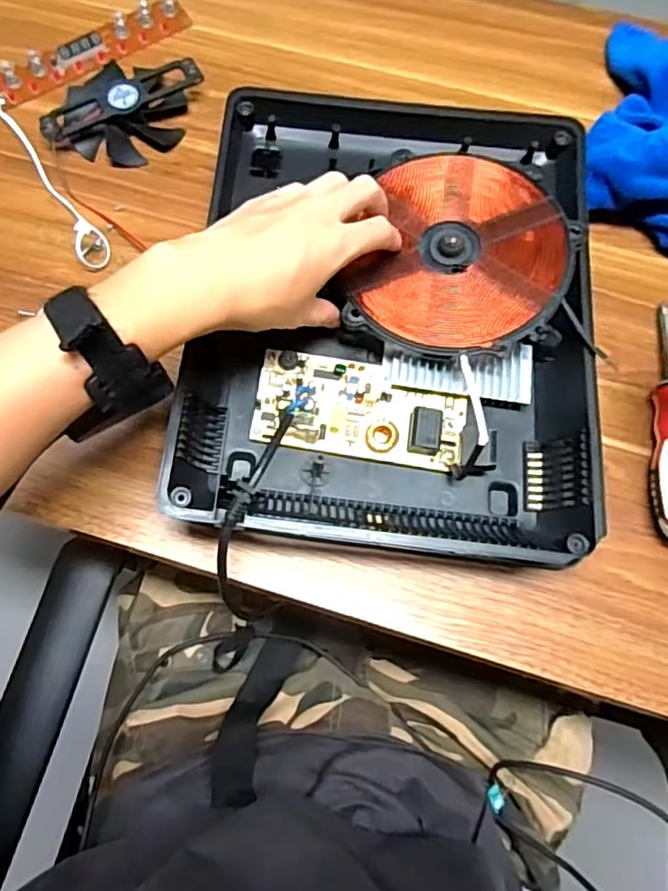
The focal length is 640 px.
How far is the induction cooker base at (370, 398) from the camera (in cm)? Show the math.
Edges: (385, 103), (385, 550)
Real size ≈ 32.1 cm
Size in pixels = 550 - 103 = 447 px
Depth = focal length * real size / size in pixels = 640 * 32.1 / 447 = 46.0 cm
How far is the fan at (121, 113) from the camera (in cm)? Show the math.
Edges: (39, 120), (187, 111)
Real size ≈ 12.5 cm
Size in pixels = sqrt((187 - 39)^2 + (120 - 111)^2) = 148 px
Depth = focal length * real size / size in pixels = 640 * 12.5 / 148 = 54.1 cm
